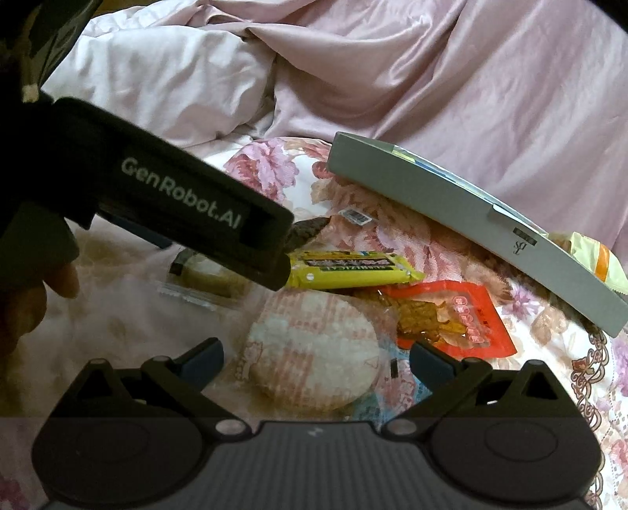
deeper of the point at (519,462) and the point at (403,259): point at (403,259)
deeper of the point at (475,73) and the point at (317,163): point at (475,73)
deeper of the point at (95,331) and the point at (175,285): point at (175,285)
the point at (422,82) depth from viewpoint (cm): 38.9
Euclidean distance the point at (475,73) to the point at (95,331) (cm): 68.9
